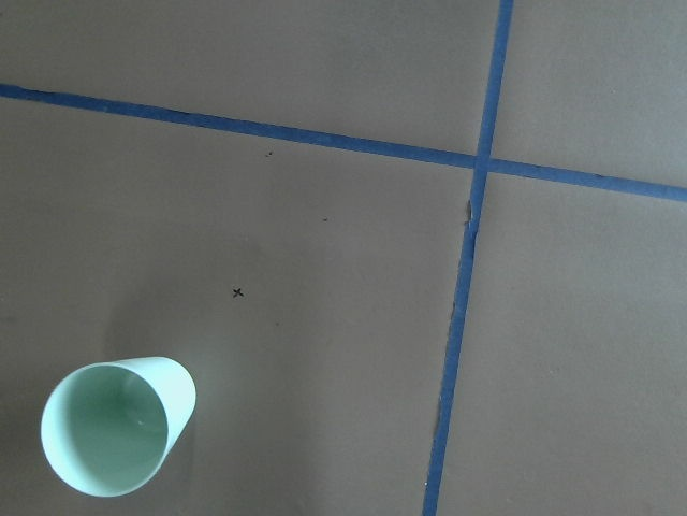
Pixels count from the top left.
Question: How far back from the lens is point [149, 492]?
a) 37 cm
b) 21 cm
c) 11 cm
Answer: a

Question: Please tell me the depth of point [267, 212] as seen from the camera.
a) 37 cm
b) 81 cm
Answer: a

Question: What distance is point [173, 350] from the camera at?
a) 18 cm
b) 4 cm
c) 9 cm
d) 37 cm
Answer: d

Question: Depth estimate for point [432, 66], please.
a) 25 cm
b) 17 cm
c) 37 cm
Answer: c

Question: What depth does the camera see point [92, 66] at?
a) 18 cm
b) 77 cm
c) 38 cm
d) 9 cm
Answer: c

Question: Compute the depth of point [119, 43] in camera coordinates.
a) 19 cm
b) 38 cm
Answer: b

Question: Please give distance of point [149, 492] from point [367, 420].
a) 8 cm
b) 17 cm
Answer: b

